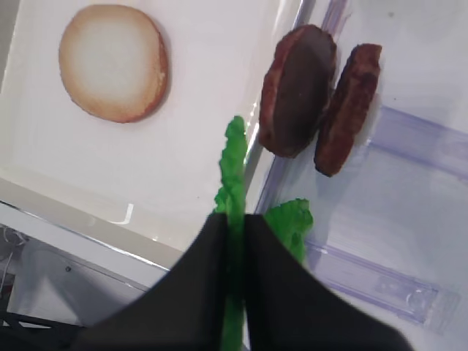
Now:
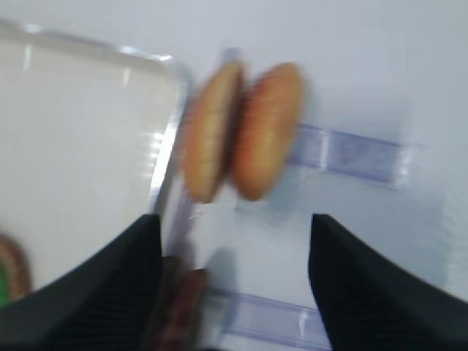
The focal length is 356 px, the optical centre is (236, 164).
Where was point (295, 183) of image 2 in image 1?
out of view
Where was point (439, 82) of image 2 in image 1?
out of view
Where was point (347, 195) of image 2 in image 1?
out of view
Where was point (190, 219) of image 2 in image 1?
[342, 13]
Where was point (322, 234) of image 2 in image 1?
on the gripper
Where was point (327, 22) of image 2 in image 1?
out of view
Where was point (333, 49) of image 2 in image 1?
out of view
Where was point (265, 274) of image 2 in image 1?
[413, 84]
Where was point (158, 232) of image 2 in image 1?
on the gripper
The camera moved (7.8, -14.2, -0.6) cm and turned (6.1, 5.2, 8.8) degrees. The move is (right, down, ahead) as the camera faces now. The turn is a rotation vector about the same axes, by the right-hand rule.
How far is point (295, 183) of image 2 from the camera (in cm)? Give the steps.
Match in image 1: out of view, so can't triangulate
Depth: about 29.5 cm
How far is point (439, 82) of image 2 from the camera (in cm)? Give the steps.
Match in image 1: out of view, so can't triangulate
Depth: about 28.5 cm
